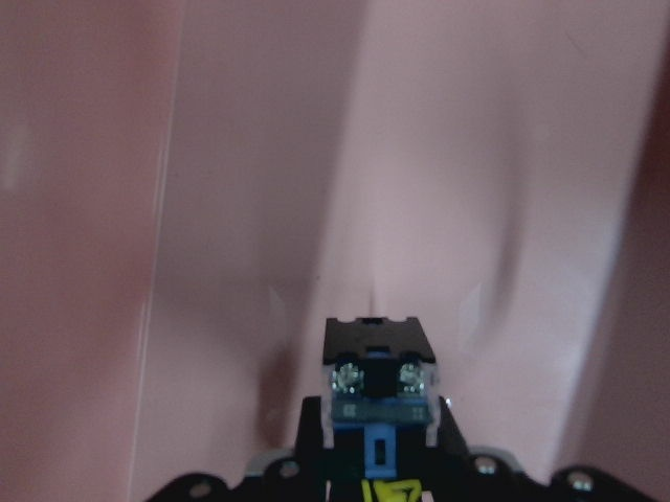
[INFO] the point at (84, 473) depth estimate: 16 centimetres
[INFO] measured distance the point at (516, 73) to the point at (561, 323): 9 centimetres
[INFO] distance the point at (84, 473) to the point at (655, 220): 21 centimetres
